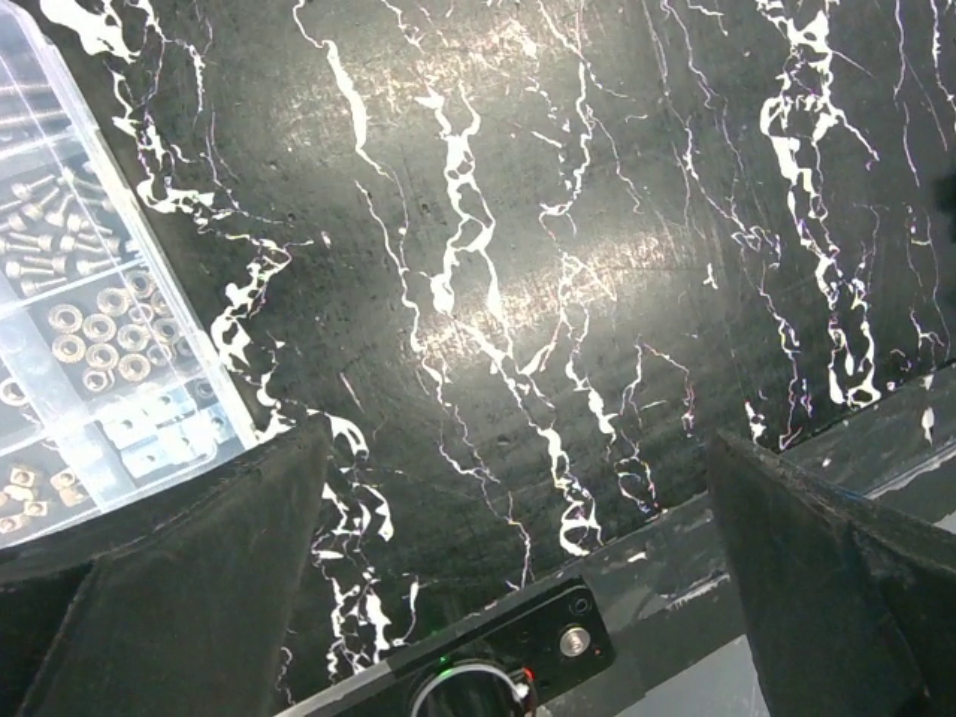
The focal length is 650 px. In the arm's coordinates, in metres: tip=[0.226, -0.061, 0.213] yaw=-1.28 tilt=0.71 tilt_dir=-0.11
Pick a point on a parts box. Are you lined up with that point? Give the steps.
Parts box: at (38, 269)
Spot straight below the gripper: (393, 315)
Error right in the picture ≈ -0.152 m
Error up in the picture ≈ 0.029 m
Picture right, in the arm's axes = (cos(yaw), sin(yaw)) = (cos(-1.28), sin(-1.28)) = (0.287, -0.958)
Picture up, in the arm's axes = (-sin(yaw), cos(yaw)) = (0.958, 0.287)
Move = error right × picture right + error up × picture up = -0.152 × (0.287, -0.958) + 0.029 × (0.958, 0.287) = (-0.016, 0.154) m
Target = tip + move = (0.226, -0.061) + (-0.016, 0.154) = (0.210, 0.093) m
Distance to move = √((-0.016)² + 0.154²) = 0.155 m
Lined up (within 0.02 m)? 0.155 ≥ 0.02, so no
